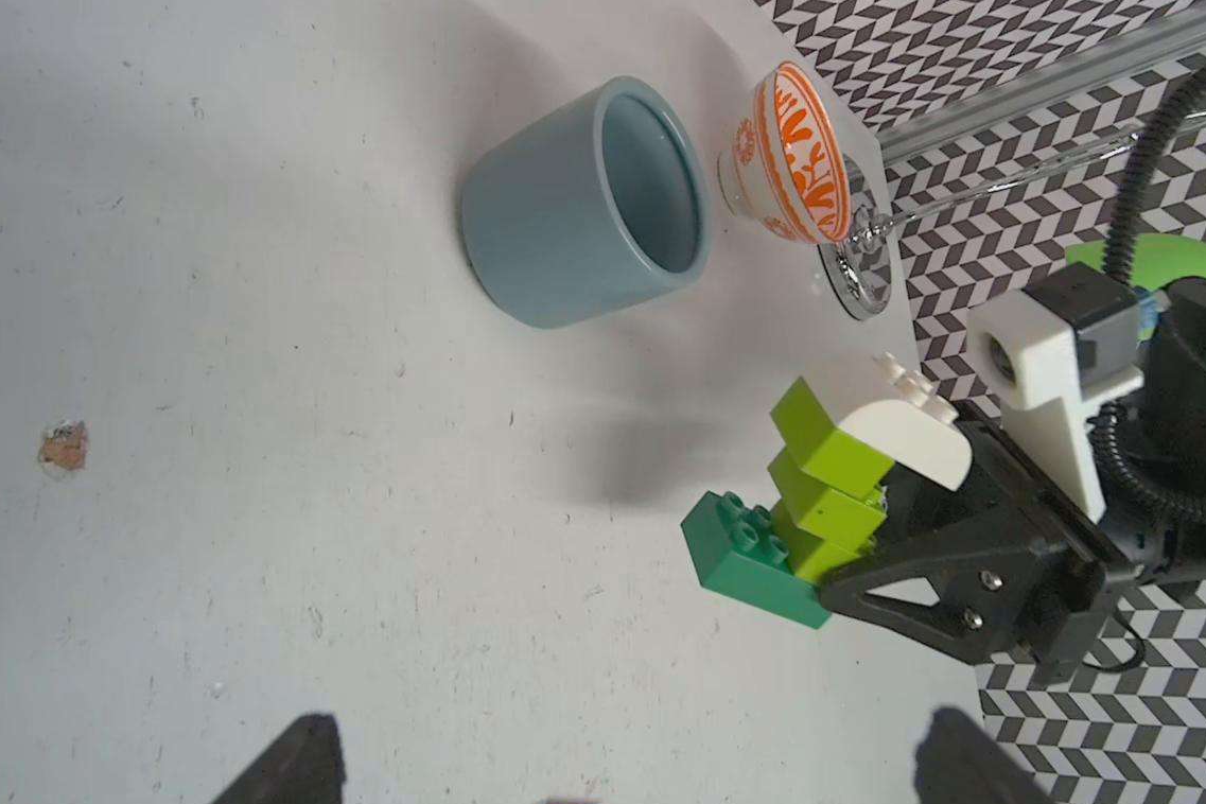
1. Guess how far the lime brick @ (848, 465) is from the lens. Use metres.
0.264 m
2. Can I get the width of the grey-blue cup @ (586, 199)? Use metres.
0.101 m
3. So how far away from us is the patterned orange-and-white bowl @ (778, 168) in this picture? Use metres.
0.433 m
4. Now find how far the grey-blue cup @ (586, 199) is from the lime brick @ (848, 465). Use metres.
0.132 m
